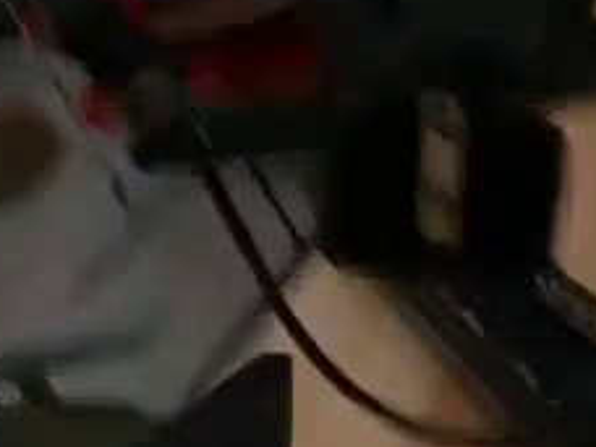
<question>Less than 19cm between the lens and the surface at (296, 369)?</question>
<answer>No</answer>
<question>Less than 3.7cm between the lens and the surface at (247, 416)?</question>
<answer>No</answer>
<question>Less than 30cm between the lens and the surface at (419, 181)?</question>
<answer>Yes</answer>
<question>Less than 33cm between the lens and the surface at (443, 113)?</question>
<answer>Yes</answer>
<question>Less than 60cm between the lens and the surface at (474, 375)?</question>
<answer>Yes</answer>
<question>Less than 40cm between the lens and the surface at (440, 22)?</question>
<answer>Yes</answer>
